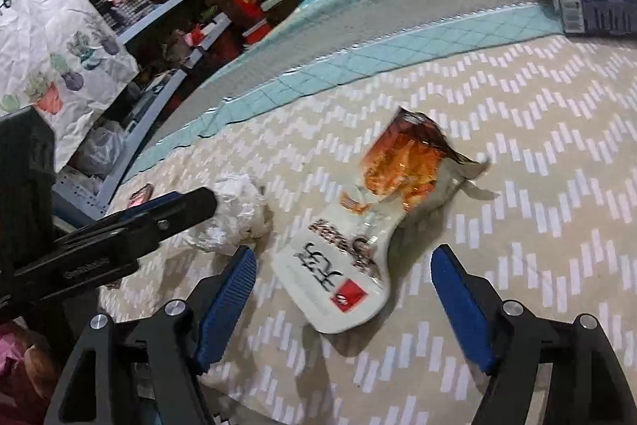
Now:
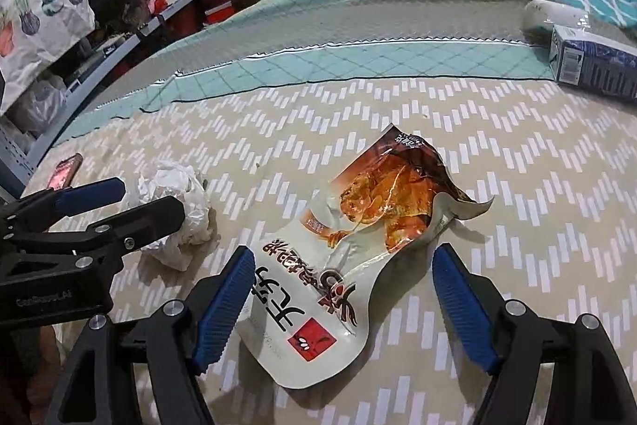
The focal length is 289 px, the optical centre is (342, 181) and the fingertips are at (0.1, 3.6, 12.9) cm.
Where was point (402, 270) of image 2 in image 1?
[423, 230]
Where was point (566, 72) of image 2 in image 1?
[569, 22]
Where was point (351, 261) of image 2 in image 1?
[376, 227]
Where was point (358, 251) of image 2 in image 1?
[381, 218]
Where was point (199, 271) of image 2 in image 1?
[261, 255]
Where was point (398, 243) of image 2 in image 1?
[412, 206]
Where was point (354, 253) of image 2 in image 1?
[378, 220]
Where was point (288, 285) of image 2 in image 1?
[329, 254]
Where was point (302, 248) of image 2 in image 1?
[339, 222]
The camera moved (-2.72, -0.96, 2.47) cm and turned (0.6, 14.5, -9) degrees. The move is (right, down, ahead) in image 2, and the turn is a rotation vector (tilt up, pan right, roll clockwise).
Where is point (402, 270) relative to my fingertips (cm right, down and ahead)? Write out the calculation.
Same point in image 1: (423, 230)
Lens distortion: small
Without the rotation = (423, 230) rotated by (-0.6, -14.5, 9) degrees = (340, 237)
Disparity in x = 340 - 402 = -62 px
Pixels from centre = 340 - 342 = -2 px
Depth = (focal length × move right - pixels from centre × move ahead) / disparity = (289 × (-2.72) - (-2) × 2.47) / (-62) = (-786.08 - (-4.94)) / (-62) = -781.14 / (-62) = 12.6 cm
Right of the camera ≈ 2.8 cm
Down from the camera ≈ 4.1 cm
Offset = (right, down, depth) - fingertips = (2.8, 4.1, 12.6) - (0.1, 3.6, 12.9) = (2.7, 0.5, -0.3) cm
Between the fingers? maybe
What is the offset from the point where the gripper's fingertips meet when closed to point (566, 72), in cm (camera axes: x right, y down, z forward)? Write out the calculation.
Same point in image 1: (569, 22)
Lens distortion: too large to triangulate
Depth by eye ≈ 17.1 cm
Right of the camera ≈ 18.4 cm
Down from the camera ≈ -9.0 cm
Offset = (right, down, depth) - fingertips = (18.4, -9.0, 17.1) - (0.1, 3.6, 12.9) = (18.3, -12.6, 4.2) cm
Between the fingers? no
